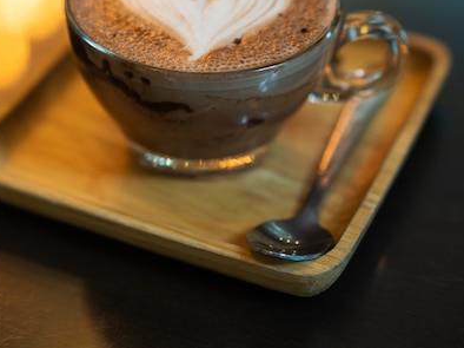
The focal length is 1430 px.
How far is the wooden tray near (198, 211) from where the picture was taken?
50.9 centimeters

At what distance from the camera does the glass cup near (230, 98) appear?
48.5 centimeters

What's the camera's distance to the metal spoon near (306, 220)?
49.6 centimeters

